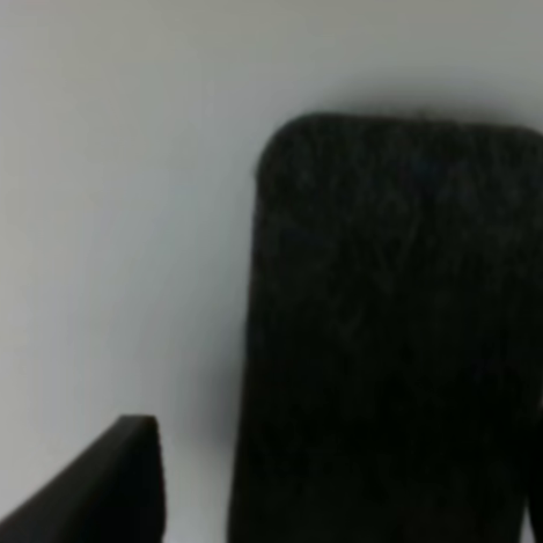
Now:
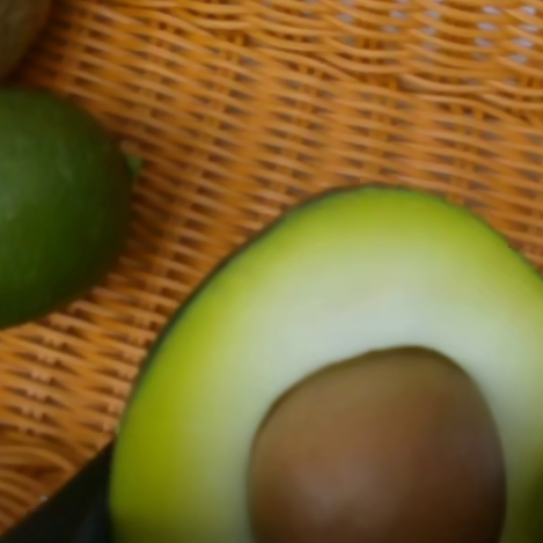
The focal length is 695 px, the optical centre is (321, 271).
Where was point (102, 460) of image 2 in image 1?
on the gripper
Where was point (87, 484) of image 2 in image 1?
on the gripper
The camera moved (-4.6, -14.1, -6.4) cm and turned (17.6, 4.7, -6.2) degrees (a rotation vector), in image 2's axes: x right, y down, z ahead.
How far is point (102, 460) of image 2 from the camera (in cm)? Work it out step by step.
Same point in image 1: it moves with the camera, so can't triangulate
Depth by eye ~ 11.4 cm
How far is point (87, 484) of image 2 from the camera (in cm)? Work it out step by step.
Same point in image 1: it moves with the camera, so can't triangulate
Depth by eye ~ 10.7 cm
